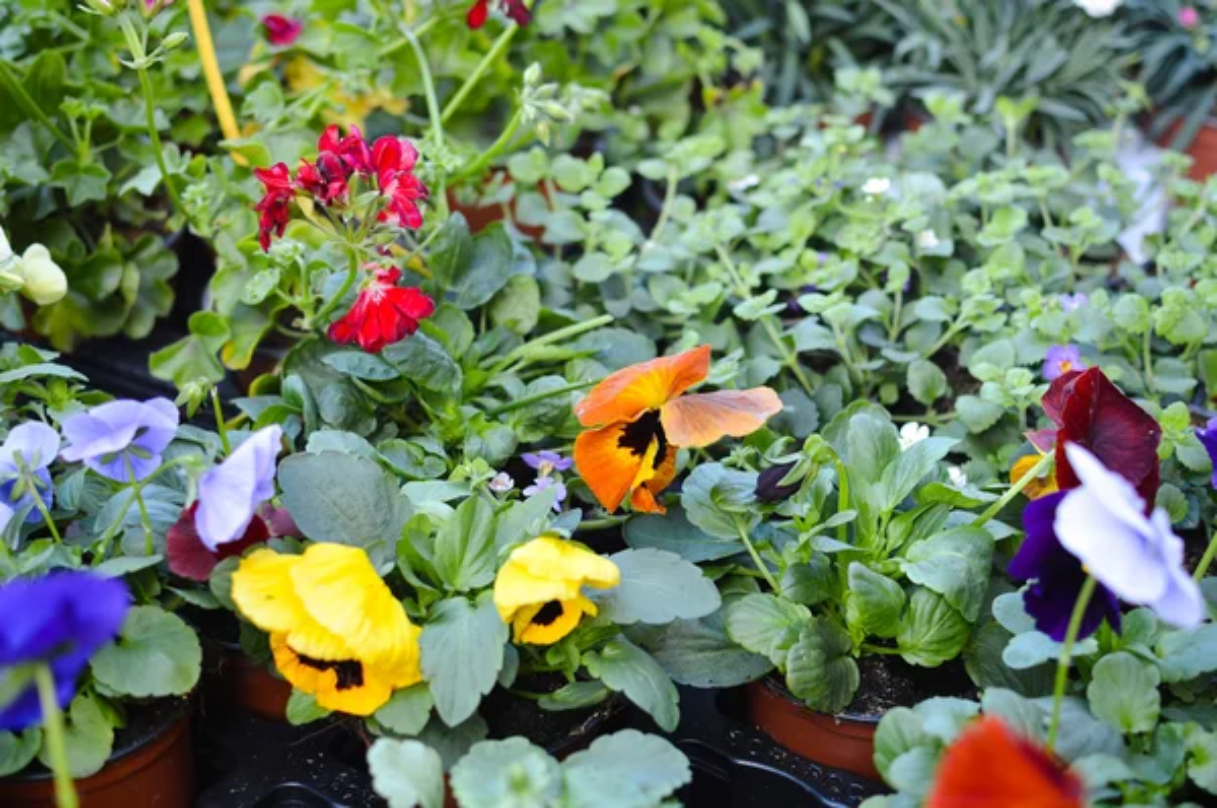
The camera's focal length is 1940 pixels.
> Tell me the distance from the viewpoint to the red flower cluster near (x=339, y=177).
70cm
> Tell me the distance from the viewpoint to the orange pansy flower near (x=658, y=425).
69cm
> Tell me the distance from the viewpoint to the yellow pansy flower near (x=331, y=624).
58cm
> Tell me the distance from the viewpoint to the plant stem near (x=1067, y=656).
57cm
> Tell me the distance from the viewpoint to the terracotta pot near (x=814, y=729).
67cm
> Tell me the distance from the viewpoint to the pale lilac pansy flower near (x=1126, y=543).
53cm
